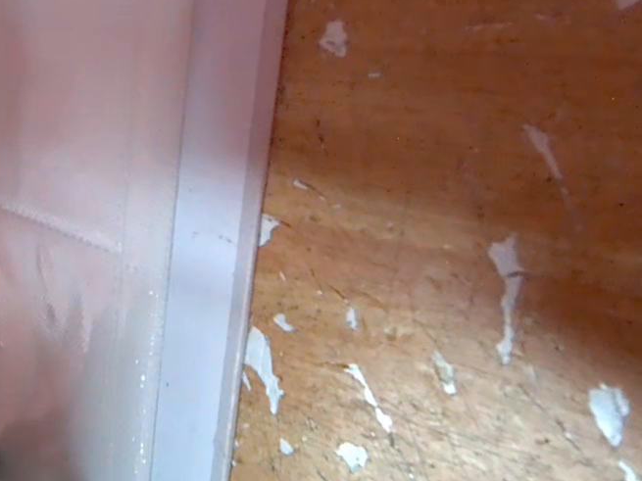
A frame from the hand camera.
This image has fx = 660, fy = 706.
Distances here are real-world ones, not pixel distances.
Q: Kindly provide the distance between the point at (602, 113) and the point at (28, 98). Roughly is fine. Reply in plain English.
A: I'd say 14 centimetres.
Q: Estimate depth: the point at (72, 24). Roughly is fine. Reply in plain English.
A: Roughly 16 centimetres.
Q: I want to know how far the point at (166, 267) is from the camera. Roughly is fine. Reply in plain English.
A: Close to 16 centimetres.
